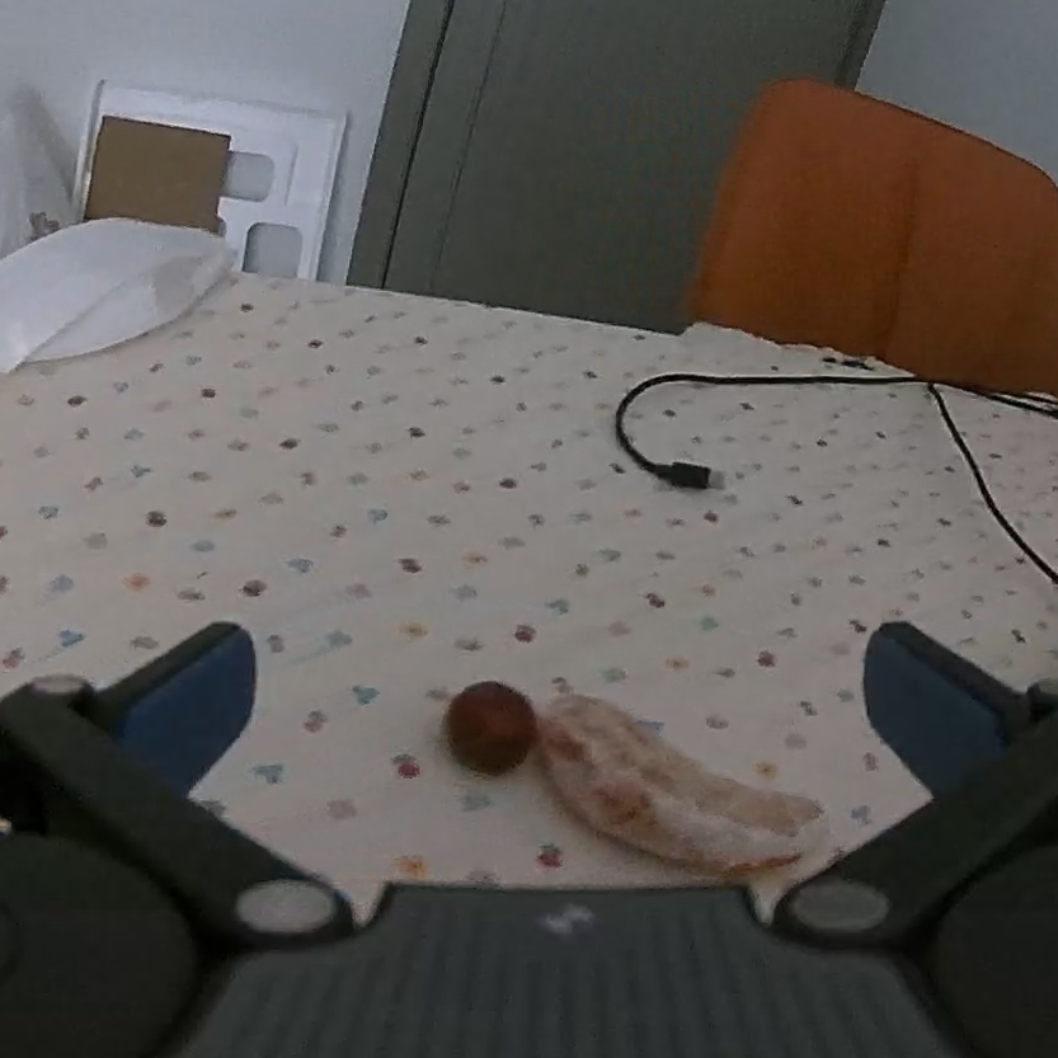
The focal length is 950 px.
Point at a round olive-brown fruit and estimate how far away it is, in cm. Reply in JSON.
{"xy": [487, 720], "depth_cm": 24.2}
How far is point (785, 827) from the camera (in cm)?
23.4
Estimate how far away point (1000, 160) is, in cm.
83.8
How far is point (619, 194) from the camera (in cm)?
176.7
